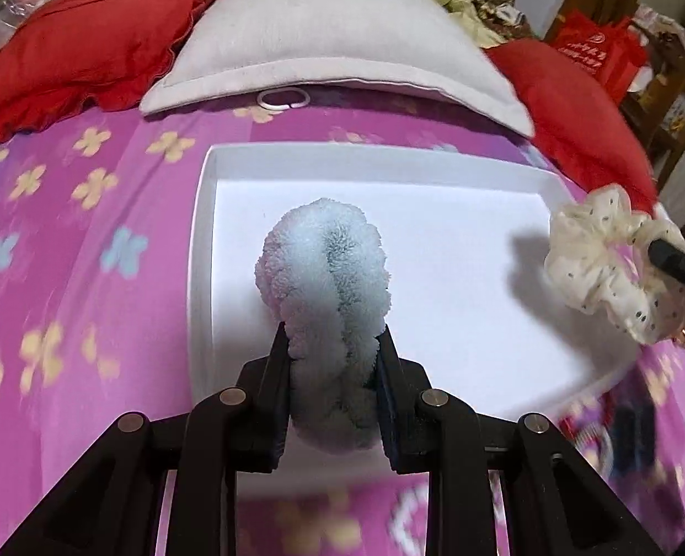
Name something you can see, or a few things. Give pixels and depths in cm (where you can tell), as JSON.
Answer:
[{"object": "fluffy pale blue scrunchie", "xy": [325, 274], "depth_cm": 10.2}, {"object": "bed", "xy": [33, 252]}, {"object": "white tray", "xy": [204, 246], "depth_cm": 19.0}]

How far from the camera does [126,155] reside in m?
0.23

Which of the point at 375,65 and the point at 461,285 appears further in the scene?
the point at 375,65

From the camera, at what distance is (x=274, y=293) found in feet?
0.34

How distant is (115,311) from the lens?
0.564 ft

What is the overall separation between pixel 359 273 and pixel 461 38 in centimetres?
35.7

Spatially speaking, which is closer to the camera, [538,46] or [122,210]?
[122,210]

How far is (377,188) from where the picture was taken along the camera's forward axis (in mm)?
264

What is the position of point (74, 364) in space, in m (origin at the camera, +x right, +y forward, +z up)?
(-0.156, 0.149, -0.054)

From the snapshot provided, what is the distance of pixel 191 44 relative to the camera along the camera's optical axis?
0.772 ft

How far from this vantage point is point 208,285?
0.19m

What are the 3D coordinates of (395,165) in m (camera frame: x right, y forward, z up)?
(0.043, 0.257, 0.089)

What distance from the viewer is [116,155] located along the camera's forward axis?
0.23m

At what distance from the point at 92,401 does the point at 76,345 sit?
0.04 metres

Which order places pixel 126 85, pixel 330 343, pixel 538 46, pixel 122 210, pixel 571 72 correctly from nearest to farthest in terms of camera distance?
pixel 330 343 → pixel 122 210 → pixel 126 85 → pixel 571 72 → pixel 538 46

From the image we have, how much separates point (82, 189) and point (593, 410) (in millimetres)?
452

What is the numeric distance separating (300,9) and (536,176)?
287mm

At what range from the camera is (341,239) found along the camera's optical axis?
0.349ft
